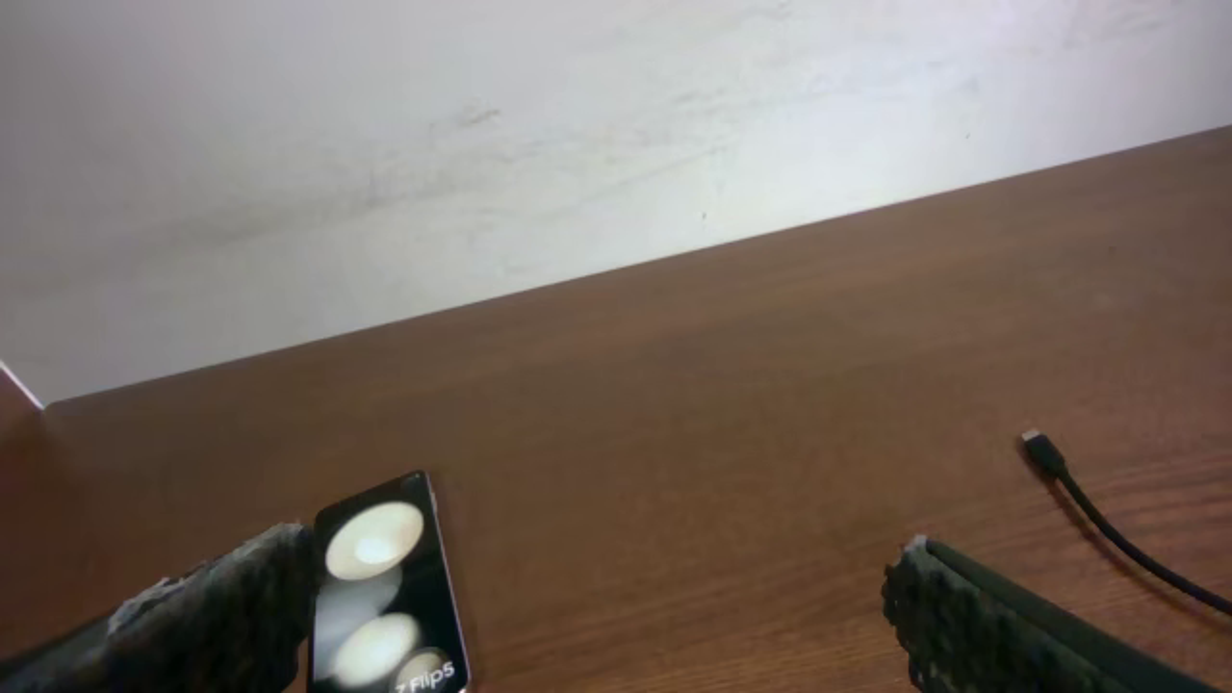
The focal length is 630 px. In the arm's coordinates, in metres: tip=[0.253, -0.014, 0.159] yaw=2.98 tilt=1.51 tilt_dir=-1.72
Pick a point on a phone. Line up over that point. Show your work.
Phone: at (387, 647)
Where the gripper would land: below the picture
Offset right in the picture ~ -0.147 m
Offset up in the picture ~ 0.119 m
Picture right, in the arm's axes = (cos(yaw), sin(yaw)) = (cos(2.98), sin(2.98)) = (-0.987, 0.161)
Picture up, in the arm's axes = (-sin(yaw), cos(yaw)) = (-0.161, -0.987)
Move = offset right * picture right + offset up * picture up = -0.147 * (-0.987, 0.161) + 0.119 * (-0.161, -0.987) = (0.126, -0.141) m
New position = tip + move = (0.253, -0.014) + (0.126, -0.141) = (0.379, -0.155) m
Length of the move = sqrt(0.126**2 + (-0.141)**2) = 0.189 m
Lined up before the move (within 0.02 m)? 0.189 >= 0.02, so no
